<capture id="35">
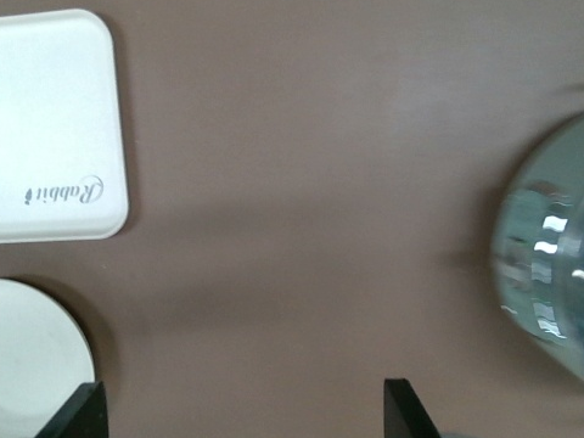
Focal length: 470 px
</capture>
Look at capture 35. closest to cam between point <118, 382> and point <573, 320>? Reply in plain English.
point <573, 320>

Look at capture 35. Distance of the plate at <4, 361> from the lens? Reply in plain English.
Around 19.4 in.

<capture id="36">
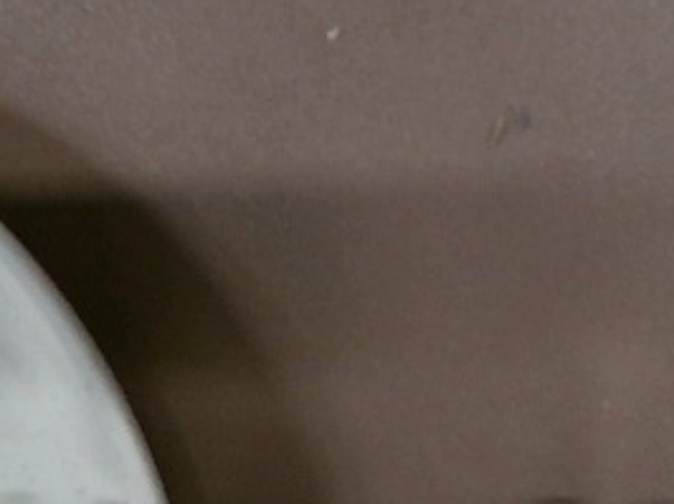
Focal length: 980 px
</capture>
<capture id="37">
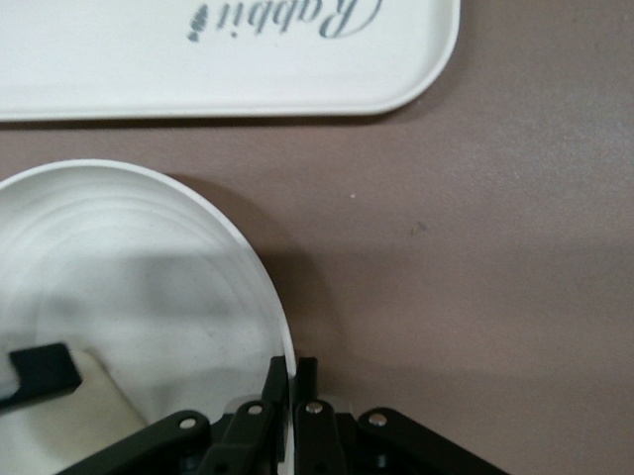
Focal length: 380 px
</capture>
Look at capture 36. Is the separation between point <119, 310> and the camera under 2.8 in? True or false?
False

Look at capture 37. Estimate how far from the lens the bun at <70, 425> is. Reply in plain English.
It's roughly 6.9 in from the lens.

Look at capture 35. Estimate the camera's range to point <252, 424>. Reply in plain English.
Depth: 19.0 in.

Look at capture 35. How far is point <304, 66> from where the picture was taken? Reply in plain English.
About 16.8 in from the camera.

